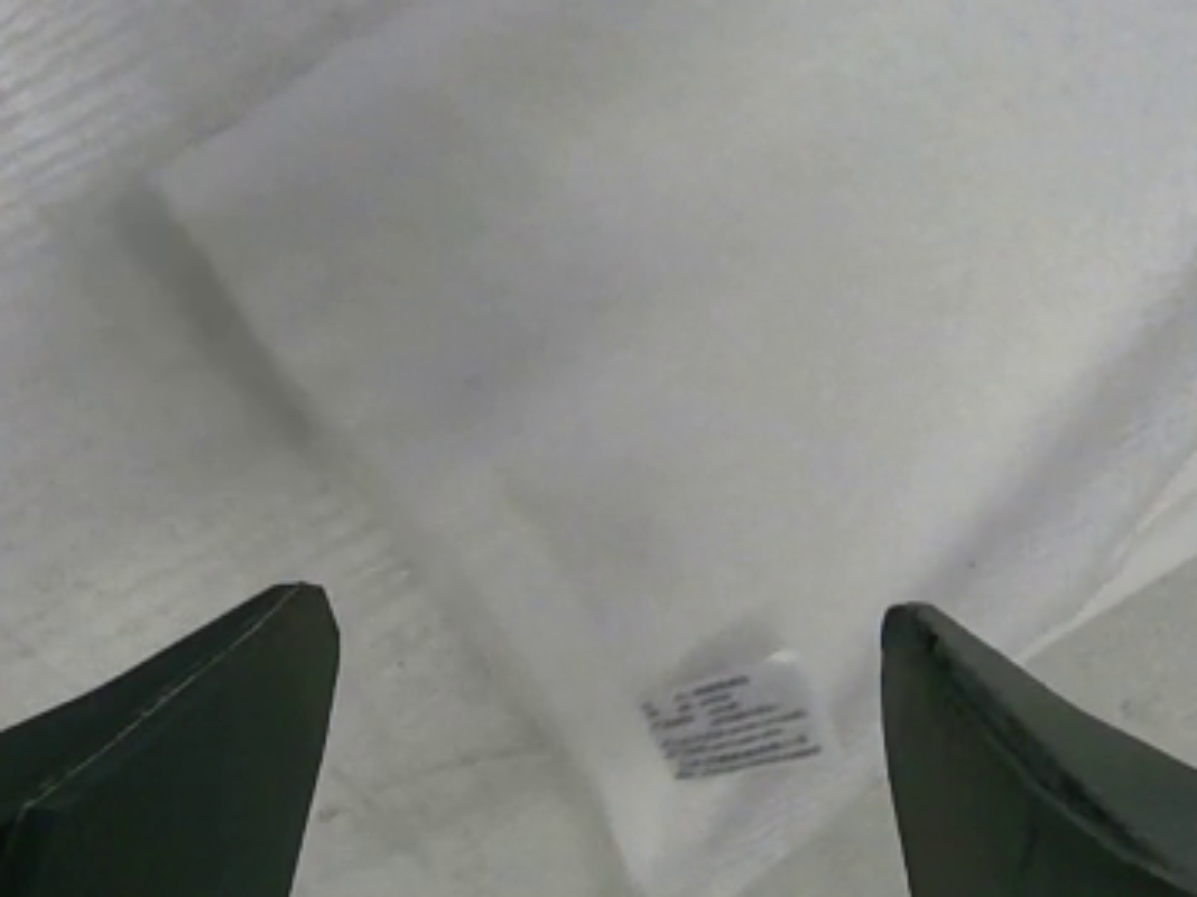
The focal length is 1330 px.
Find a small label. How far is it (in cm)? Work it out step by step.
Pixel: (738, 720)
Endpoints: (663, 749), (810, 700)
Apparent size = sqrt((810 - 663)^2 + (749 - 700)^2) = 155 px
Actual size ≈ 3.1 cm
Depth = focal length * actual size / apparent size = 1330 * 3.1 / 155 = 26.6 cm
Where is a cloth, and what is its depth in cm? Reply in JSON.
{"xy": [926, 199], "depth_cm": 24.1}
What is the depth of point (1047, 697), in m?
0.11
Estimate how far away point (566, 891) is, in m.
0.26
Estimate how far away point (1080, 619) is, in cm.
28.2
